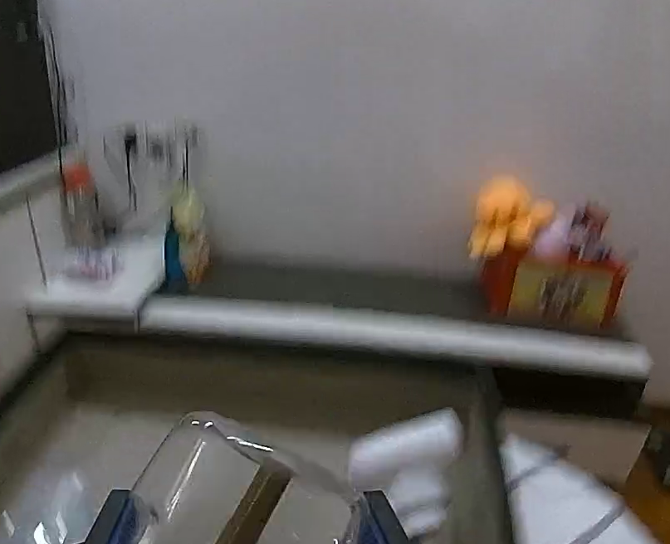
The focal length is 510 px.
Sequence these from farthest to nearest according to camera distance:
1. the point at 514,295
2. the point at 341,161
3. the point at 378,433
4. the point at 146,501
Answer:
the point at 341,161
the point at 514,295
the point at 378,433
the point at 146,501

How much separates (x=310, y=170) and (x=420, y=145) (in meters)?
0.28

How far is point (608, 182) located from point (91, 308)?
1290mm

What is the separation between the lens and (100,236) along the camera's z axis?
127.5 centimetres

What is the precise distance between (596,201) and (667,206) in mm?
230

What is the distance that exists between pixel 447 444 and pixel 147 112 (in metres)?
1.23

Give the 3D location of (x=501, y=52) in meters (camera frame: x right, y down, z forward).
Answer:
(0.411, -0.535, 1.105)

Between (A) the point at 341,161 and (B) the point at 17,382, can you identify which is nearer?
(B) the point at 17,382

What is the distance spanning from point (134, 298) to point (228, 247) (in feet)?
1.16

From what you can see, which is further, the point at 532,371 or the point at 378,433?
the point at 532,371

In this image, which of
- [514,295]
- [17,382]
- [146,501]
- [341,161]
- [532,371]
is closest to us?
[146,501]

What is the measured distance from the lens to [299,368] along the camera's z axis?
0.31 meters

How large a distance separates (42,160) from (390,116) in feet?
2.84

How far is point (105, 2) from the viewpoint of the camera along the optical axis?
1106 mm

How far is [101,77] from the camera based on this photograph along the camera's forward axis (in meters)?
1.19

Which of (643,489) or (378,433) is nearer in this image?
(378,433)

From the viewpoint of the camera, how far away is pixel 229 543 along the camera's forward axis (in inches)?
3.44

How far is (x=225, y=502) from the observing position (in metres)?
0.09

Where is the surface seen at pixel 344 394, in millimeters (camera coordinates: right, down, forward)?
(7, 74, 306)

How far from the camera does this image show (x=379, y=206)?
50.23 inches

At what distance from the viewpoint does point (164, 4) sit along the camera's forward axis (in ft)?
3.64

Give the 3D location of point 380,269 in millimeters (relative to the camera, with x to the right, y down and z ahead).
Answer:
(118, -7, 1328)

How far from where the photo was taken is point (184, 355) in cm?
31.0
